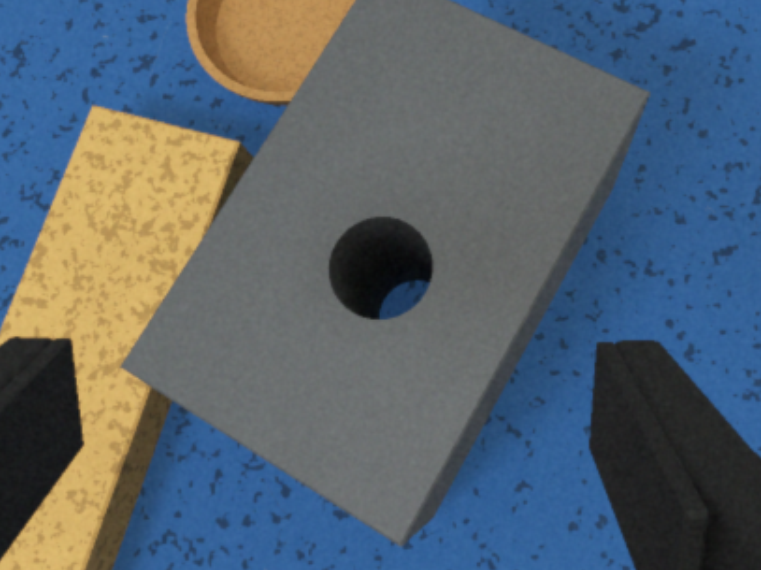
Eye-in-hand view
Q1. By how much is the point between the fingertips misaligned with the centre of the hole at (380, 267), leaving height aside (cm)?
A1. 2.8

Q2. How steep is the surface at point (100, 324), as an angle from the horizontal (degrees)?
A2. 0

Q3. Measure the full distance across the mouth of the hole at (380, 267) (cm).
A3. 2.1

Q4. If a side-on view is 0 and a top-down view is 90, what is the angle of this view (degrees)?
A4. 76

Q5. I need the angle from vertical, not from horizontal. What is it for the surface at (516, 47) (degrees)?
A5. 90

